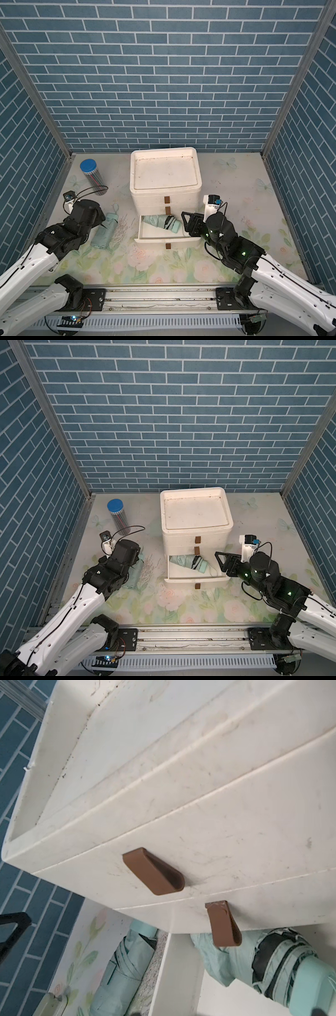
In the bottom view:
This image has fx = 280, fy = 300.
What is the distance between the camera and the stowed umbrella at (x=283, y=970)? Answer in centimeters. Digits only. 23.2
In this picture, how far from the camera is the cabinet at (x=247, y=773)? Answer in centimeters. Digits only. 10.1
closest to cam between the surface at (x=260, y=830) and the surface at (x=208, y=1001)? surface at (x=260, y=830)
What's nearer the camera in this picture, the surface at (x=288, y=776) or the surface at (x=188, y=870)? surface at (x=288, y=776)
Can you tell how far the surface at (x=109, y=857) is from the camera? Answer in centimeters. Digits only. 18.5
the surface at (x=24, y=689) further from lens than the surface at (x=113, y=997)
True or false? true
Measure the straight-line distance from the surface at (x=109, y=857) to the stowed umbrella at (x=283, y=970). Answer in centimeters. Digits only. 17.2
